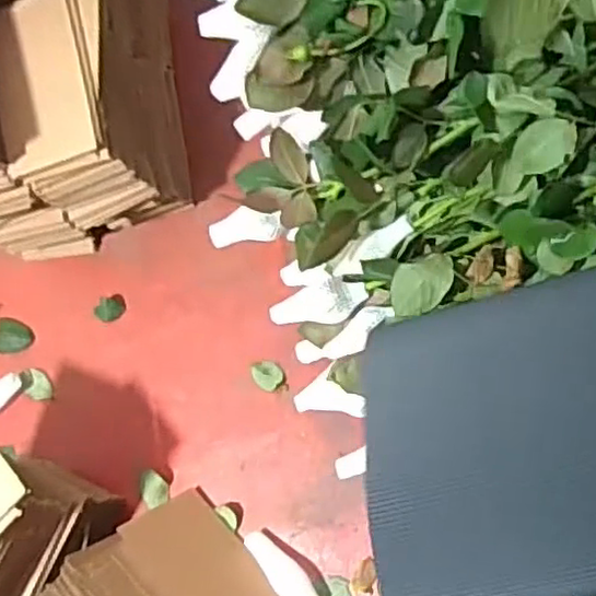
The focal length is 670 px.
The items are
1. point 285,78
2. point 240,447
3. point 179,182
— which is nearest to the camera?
point 285,78

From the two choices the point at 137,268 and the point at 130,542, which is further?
the point at 137,268

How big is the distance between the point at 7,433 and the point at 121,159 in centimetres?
29.9

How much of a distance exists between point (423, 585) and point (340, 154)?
1.147 feet

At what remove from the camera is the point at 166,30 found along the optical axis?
78.1 cm

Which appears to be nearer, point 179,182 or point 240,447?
point 240,447

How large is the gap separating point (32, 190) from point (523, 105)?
0.408 meters

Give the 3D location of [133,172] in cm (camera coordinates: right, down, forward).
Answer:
(-12.8, -9.6, 64.2)

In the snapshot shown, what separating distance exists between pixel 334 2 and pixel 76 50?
210 millimetres

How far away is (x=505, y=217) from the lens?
0.529 meters

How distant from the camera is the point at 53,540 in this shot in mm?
603

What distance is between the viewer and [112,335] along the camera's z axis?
0.722 metres

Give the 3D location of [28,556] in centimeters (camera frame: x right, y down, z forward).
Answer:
(-22.1, 22.0, 59.2)

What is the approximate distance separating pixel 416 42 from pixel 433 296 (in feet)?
0.669

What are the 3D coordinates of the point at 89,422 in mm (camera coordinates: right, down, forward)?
(-197, 128, 705)

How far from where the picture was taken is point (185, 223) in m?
0.720

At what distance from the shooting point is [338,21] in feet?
1.955

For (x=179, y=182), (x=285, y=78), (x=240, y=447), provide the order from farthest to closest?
(x=179, y=182), (x=240, y=447), (x=285, y=78)

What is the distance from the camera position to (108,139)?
625 mm

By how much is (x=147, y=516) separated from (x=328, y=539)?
0.160m

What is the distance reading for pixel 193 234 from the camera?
2.354 feet

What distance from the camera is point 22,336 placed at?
30.11 inches

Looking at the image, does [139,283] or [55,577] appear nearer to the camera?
[55,577]
